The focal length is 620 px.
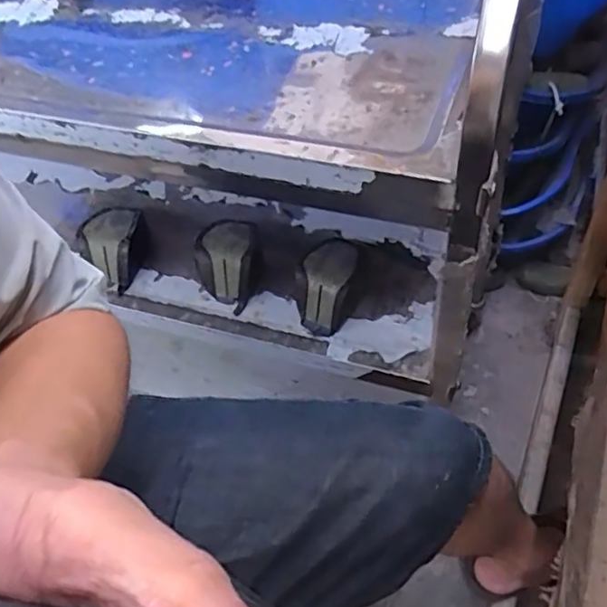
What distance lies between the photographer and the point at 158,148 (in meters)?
0.546

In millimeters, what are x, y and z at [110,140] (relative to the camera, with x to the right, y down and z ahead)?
(-173, -147, 559)

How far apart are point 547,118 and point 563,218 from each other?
27.9 cm

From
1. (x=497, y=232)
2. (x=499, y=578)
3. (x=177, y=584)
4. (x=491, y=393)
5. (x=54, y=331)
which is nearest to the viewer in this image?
(x=177, y=584)

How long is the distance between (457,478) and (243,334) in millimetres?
334

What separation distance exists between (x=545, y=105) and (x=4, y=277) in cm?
85.9

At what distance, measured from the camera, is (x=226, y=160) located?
0.526m

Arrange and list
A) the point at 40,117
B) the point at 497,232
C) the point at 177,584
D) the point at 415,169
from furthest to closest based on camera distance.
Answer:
the point at 497,232
the point at 40,117
the point at 415,169
the point at 177,584

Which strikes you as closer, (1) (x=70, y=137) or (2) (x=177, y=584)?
(2) (x=177, y=584)

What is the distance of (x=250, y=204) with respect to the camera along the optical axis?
2.971 ft

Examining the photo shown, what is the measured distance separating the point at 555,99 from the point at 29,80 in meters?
0.722

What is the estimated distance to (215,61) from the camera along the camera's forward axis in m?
0.641

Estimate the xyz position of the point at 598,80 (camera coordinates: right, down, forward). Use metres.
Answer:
(0.456, -0.345, 0.927)

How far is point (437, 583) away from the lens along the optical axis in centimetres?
96.9

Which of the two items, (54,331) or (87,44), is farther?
(87,44)

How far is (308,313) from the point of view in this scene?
0.742 m

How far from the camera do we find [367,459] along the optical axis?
0.464 m

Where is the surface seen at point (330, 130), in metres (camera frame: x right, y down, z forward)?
(0.023, -0.148, 0.523)

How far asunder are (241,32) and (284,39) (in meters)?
0.053

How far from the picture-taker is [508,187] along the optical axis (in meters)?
1.052

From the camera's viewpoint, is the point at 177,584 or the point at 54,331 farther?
the point at 54,331

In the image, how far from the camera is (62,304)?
1.150 feet

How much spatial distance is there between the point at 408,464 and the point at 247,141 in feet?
0.954
